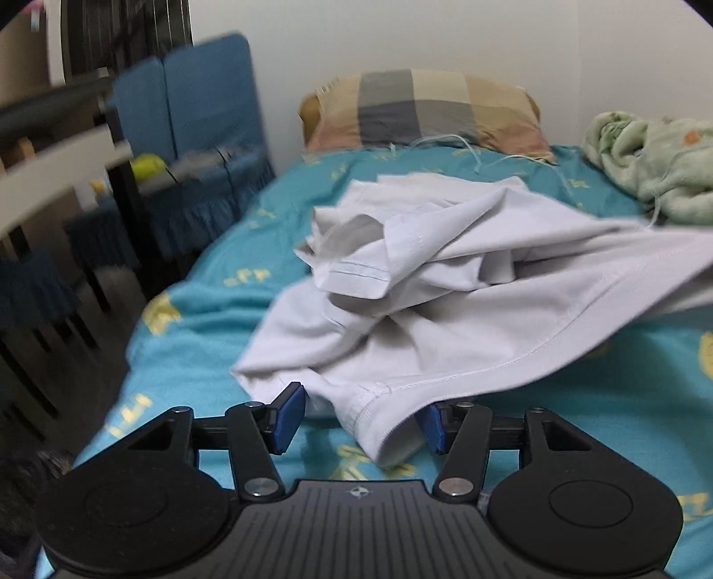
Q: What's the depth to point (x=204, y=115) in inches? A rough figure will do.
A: 40 inches.
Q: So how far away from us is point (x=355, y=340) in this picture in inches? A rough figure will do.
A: 8 inches.
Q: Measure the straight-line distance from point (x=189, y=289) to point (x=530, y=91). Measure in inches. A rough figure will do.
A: 53 inches.
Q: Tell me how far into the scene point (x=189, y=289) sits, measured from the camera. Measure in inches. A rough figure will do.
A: 12 inches.
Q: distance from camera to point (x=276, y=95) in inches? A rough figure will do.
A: 41 inches.
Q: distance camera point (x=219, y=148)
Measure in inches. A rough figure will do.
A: 41 inches.
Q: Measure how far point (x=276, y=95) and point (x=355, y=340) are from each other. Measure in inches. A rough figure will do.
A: 48 inches.
